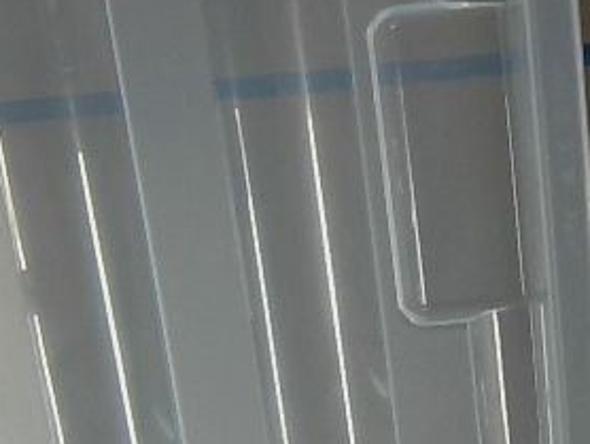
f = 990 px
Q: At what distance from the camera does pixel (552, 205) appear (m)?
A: 0.293 m.
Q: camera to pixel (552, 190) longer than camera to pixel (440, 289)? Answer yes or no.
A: No.
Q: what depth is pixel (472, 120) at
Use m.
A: 0.421 m.
